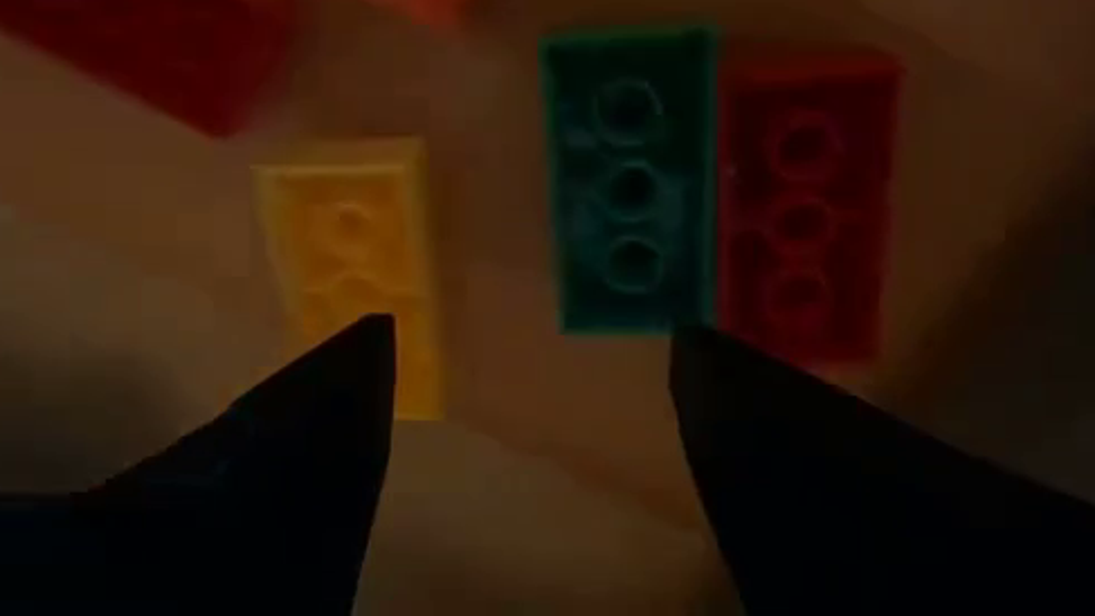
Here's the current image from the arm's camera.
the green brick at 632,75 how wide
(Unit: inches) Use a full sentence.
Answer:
From the image, the width of the green brick at 632,75 is estimated at 1.2 in.
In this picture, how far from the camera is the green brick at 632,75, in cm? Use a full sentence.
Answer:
From the lens, the green brick at 632,75 is about 13.8 cm away.
